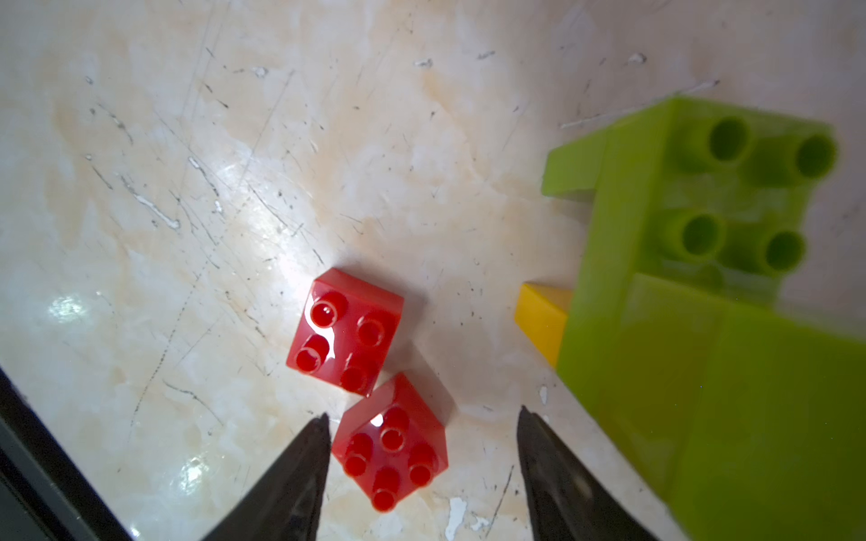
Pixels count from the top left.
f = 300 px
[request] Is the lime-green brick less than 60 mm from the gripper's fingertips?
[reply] No.
